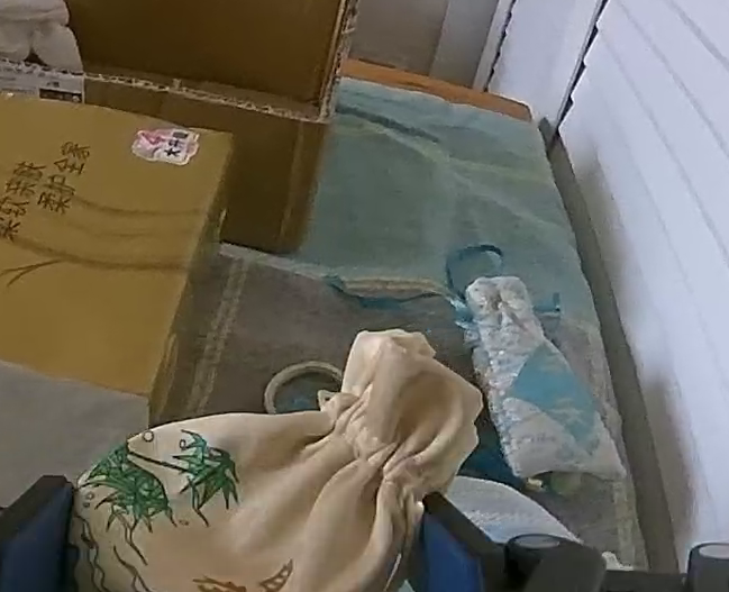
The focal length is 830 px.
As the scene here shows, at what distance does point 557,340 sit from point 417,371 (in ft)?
0.658

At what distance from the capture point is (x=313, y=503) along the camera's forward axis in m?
0.124

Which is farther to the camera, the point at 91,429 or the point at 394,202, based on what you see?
the point at 394,202

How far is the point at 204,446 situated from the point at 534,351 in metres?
0.160

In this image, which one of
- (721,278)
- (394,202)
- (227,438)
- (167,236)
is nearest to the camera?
(227,438)

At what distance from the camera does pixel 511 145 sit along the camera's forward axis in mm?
464

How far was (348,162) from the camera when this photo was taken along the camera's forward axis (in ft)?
1.305

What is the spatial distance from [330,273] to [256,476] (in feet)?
0.679

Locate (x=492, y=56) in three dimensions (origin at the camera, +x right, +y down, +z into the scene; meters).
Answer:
(0.159, -0.286, 0.972)

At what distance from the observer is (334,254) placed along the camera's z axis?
33.9 cm

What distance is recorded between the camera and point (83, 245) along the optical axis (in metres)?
0.216

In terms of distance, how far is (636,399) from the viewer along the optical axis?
0.334m

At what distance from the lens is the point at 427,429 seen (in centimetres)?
13.3

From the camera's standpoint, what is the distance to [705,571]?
0.274ft

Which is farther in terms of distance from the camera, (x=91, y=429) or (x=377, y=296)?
(x=377, y=296)

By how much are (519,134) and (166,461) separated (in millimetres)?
391

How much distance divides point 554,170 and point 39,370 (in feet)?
1.266

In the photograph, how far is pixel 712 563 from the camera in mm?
85

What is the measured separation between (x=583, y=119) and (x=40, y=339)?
0.385 m

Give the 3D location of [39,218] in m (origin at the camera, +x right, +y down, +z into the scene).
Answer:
(-0.090, -0.022, 0.220)

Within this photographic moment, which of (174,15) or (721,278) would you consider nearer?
(721,278)

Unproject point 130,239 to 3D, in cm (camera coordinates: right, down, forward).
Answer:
(-6.4, -1.6, 22.4)

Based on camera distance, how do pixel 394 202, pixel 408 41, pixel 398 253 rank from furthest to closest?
pixel 408 41, pixel 394 202, pixel 398 253
